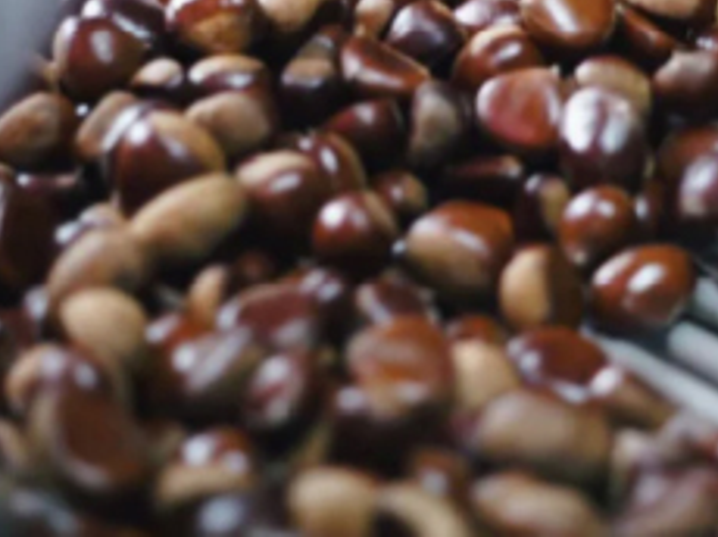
Q1. Range to the glossy brown chestnut at (641,288)? No need to be exact.
A1. ~787 mm.

Q2. In this image, which is closer: the spot at (385,357) or the spot at (413,35)?
A2. The spot at (385,357).

Q3. Could you estimate how far the spot at (666,341) is from the camera? No need to be exact.
A3. ~798 mm.

Q4. In this picture, how far from the camera is the spot at (688,132)? No need to be exact.
A4. ~854 mm.

Q5. So how far is the glossy brown chestnut at (641,288) from the spot at (688,132)? No need to be exact.
A5. ~85 mm.

